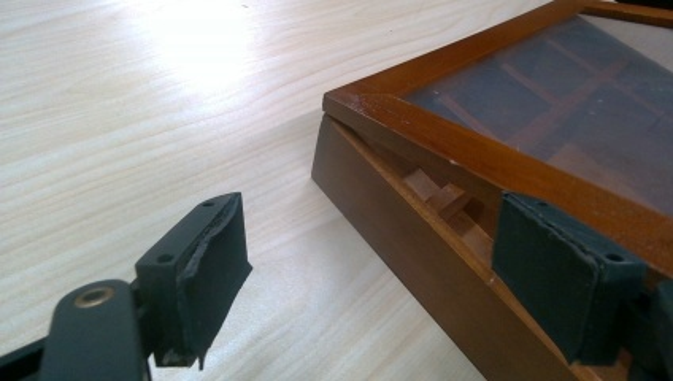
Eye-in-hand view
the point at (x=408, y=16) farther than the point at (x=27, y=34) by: 104 mm
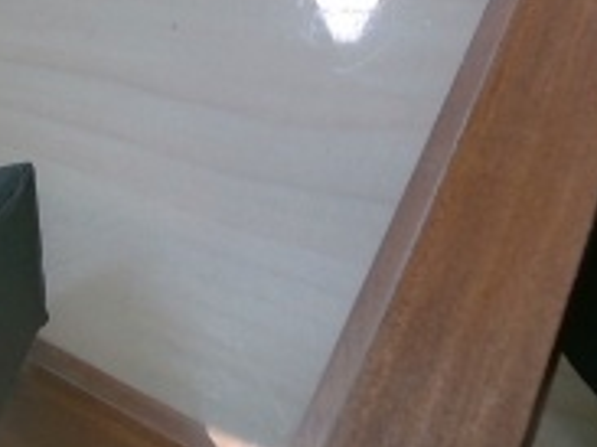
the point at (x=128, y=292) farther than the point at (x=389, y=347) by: 74 mm
